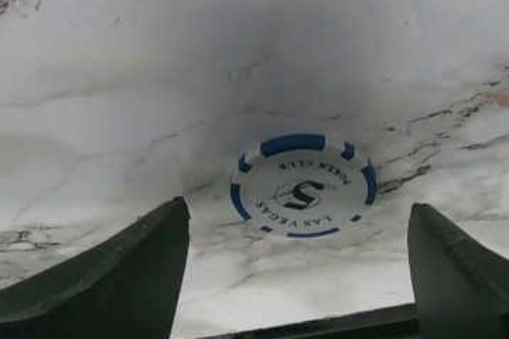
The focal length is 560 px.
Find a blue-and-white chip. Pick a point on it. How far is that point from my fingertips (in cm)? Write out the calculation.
Where the fingertips would meet: pixel (298, 216), depth ≈ 14.9 cm
Blue-and-white chip: pixel (304, 185), depth ≈ 15.0 cm
Ahead = object depth - fingertip depth = 15.0 - 14.9 = 0.1 cm
Right of the fingertips ≈ 0.2 cm
Down from the fingertips ≈ -0.8 cm
Straight-line distance = √(ahead² + right² + down²) = √(0.1² + 0.2² + (-0.8)²) = 0.8 cm
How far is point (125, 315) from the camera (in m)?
0.101
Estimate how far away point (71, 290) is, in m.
0.086
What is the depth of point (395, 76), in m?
0.129
